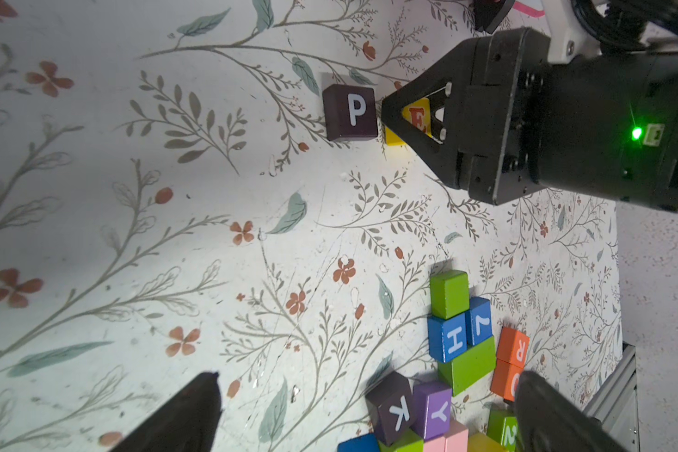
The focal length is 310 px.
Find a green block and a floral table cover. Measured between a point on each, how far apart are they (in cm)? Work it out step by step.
Green block: pixel (450, 294), depth ≈ 24.6 cm
Floral table cover: pixel (176, 238), depth ≈ 15.0 cm
Gap in the image plane ≈ 16.2 cm
Depth gap = 24.6 - 15.0 = 9.6 cm
Total distance = √(gap in the image plane² + depth gap²) = √(16.2² + 9.6²) = 18.8 cm
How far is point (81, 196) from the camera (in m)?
0.130
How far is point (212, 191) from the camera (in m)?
0.160
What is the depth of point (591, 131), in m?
0.124
